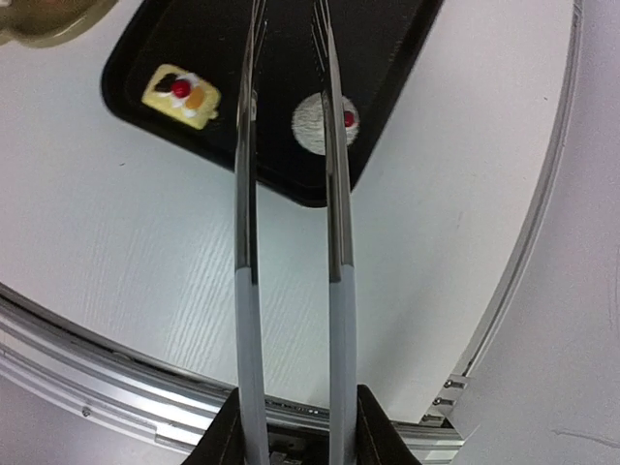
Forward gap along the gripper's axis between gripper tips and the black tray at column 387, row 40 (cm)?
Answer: 26.8 centimetres.
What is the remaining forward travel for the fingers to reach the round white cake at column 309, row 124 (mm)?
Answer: 210 millimetres.
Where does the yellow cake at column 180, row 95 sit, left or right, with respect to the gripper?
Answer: Left.
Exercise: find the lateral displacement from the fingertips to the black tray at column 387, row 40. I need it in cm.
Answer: Right 8.5 centimetres.
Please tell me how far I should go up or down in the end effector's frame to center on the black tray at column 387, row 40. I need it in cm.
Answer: Up 13.1 centimetres.
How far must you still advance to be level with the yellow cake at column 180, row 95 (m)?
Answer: 0.169 metres.
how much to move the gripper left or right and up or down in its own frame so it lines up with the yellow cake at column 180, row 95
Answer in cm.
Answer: Left 8.2 centimetres / up 8.1 centimetres.
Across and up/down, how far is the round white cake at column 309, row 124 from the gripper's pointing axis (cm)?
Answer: Right 0.8 centimetres / up 5.1 centimetres.
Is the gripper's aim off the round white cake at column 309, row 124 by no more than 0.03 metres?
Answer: No.
